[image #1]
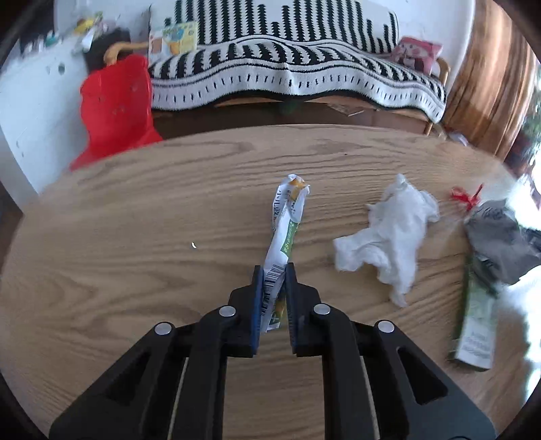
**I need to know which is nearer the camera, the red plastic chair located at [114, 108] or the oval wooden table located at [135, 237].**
the oval wooden table

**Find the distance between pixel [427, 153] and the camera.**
roughly 23.6 centimeters

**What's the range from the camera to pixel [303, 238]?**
roughly 14.9 centimeters

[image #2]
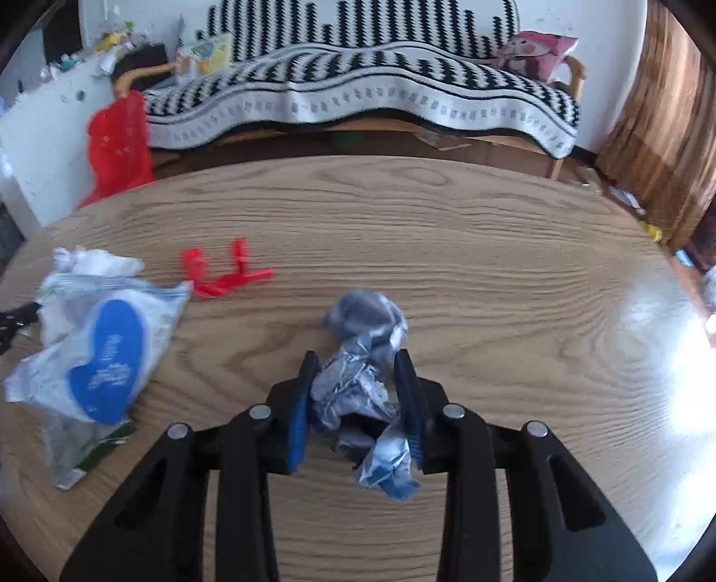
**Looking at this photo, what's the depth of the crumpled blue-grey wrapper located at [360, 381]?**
roughly 9.8 centimeters

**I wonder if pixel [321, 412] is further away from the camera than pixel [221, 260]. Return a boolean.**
false

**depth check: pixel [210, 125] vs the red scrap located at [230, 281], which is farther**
pixel [210, 125]

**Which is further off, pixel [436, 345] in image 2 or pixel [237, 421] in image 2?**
pixel [436, 345] in image 2

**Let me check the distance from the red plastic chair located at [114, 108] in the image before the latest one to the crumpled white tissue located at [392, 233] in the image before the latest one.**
roughly 87.2 centimeters

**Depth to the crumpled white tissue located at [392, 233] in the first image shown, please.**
roughly 12.5 centimeters

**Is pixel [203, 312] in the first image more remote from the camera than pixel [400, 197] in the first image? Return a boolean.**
false

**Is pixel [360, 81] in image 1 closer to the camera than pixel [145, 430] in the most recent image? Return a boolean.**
false

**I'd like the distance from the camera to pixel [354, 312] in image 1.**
roughly 11.5 centimeters

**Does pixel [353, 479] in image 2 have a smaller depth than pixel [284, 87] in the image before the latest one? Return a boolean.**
true

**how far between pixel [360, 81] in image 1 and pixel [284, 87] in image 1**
roughly 31.3 centimeters

